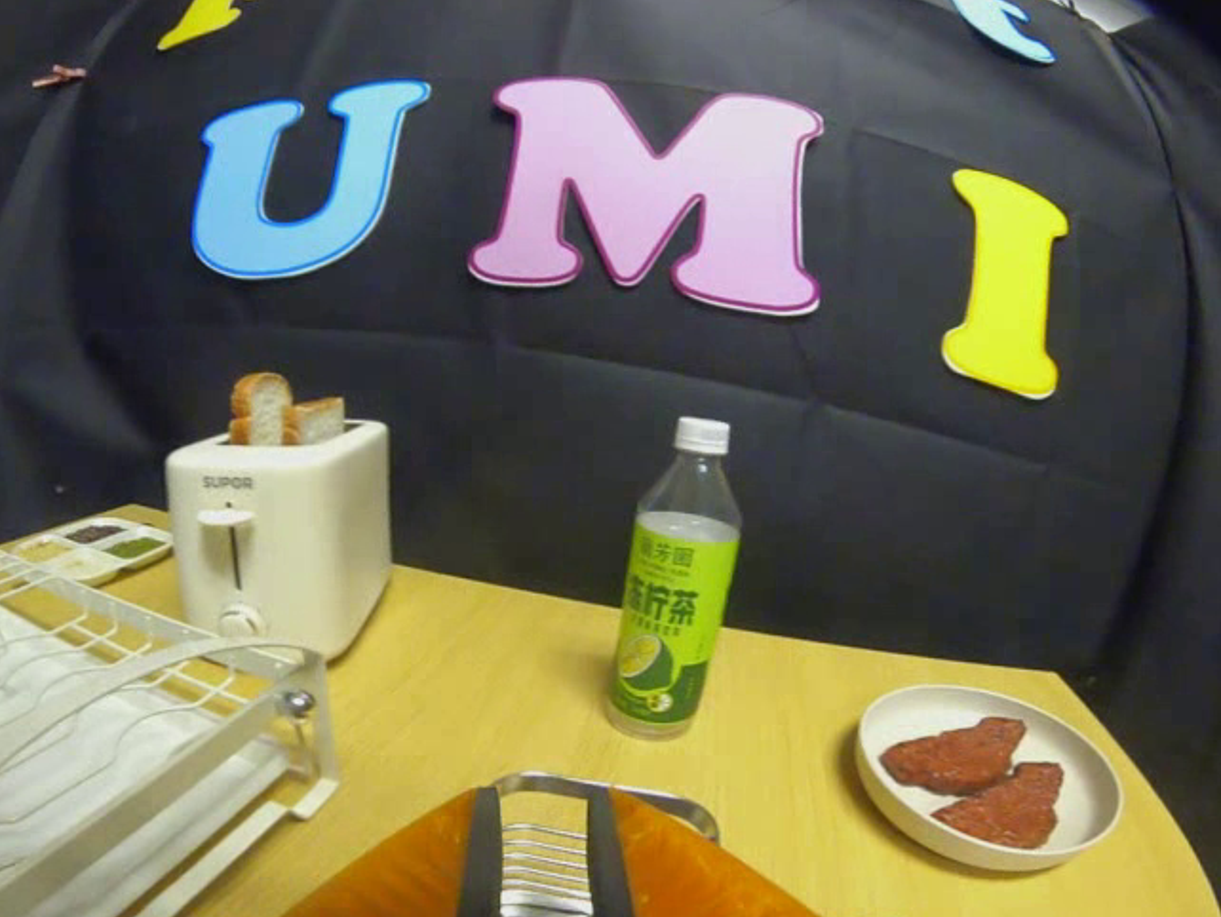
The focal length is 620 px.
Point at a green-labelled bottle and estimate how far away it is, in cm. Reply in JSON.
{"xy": [689, 524], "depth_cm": 32.9}
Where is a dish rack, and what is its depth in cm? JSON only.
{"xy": [54, 748], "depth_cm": 25.9}
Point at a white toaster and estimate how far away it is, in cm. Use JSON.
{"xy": [274, 505], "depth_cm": 34.5}
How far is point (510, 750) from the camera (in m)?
0.35
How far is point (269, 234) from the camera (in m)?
0.57
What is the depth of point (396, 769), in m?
0.32
